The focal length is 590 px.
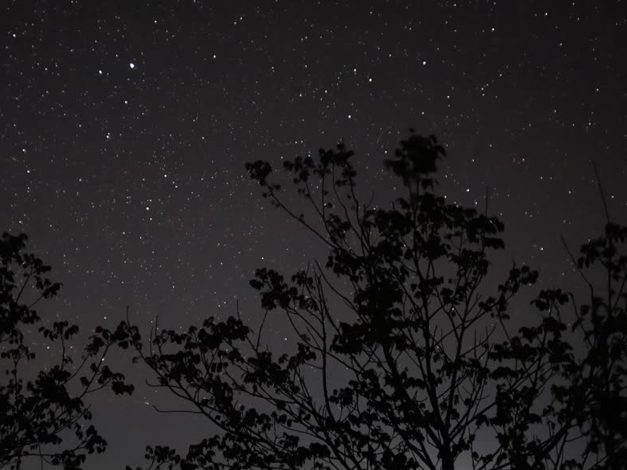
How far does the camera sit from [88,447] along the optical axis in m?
9.28

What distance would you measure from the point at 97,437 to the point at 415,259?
5.96 metres

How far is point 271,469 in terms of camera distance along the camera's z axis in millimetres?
7894

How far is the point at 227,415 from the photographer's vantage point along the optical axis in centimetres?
817

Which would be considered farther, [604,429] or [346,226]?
[346,226]

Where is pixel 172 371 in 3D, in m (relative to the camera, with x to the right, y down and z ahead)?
(-2.04, 1.98, 8.38)

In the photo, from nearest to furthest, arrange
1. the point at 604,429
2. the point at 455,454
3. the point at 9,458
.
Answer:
the point at 604,429
the point at 455,454
the point at 9,458

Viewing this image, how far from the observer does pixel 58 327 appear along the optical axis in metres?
9.40

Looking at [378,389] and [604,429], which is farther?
[378,389]

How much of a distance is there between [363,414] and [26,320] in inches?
211

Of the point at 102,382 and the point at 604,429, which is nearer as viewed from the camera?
the point at 604,429

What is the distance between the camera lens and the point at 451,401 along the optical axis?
717cm

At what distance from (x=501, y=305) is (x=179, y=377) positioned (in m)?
4.54

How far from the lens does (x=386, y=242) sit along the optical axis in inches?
299

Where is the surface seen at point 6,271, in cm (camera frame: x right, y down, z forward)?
(-478, 56, 872)

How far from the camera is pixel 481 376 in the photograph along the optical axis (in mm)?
7685

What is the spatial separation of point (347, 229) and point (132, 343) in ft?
12.5

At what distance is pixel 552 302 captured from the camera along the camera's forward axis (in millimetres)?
7994

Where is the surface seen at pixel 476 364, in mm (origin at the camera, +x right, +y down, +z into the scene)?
(1997, 1611, 7584)

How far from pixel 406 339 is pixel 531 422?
180 centimetres

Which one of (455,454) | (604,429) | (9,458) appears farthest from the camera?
(9,458)

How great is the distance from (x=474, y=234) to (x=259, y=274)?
115 inches

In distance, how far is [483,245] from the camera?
7684 mm
